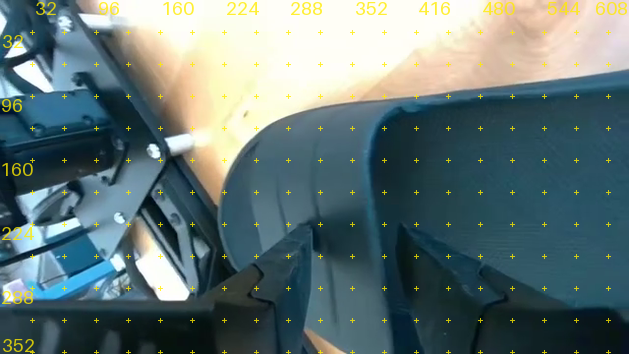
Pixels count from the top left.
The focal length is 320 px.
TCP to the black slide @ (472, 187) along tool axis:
0.6 inches
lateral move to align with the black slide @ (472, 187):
1.9 inches right
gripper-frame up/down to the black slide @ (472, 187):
0.5 inches up
